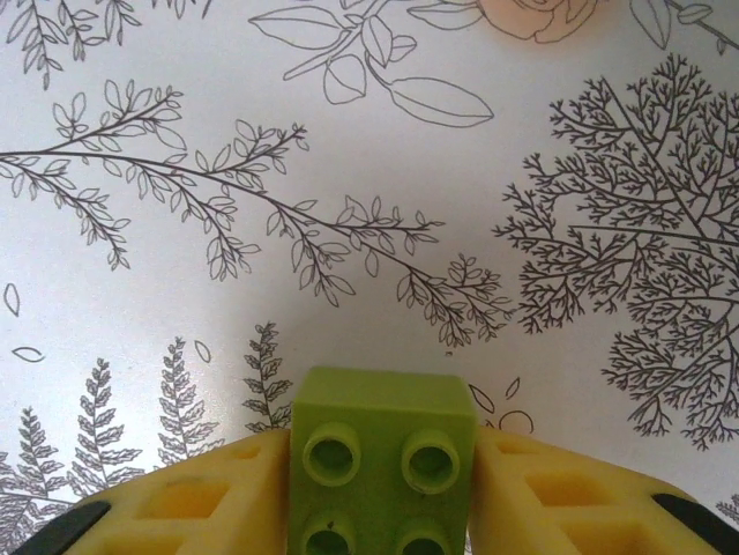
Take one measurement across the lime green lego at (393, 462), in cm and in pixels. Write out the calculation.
Actual size ≈ 3.1 cm
Opposite edges: (292, 460), (473, 465)
Size in the image = √((473 − 292)² + (465 − 460)²) = 181 px
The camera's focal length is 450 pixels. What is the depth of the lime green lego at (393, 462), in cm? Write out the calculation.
Distance = focal length × actual size ÷ size in the image = 450 × 3.1 ÷ 181 = 7.7 cm
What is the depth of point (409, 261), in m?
0.09
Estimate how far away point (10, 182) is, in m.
0.09
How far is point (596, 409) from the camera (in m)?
0.09
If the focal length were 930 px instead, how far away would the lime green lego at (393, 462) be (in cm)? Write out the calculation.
Distance = focal length × actual size ÷ size in the image = 930 × 3.1 ÷ 181 = 15.9 cm
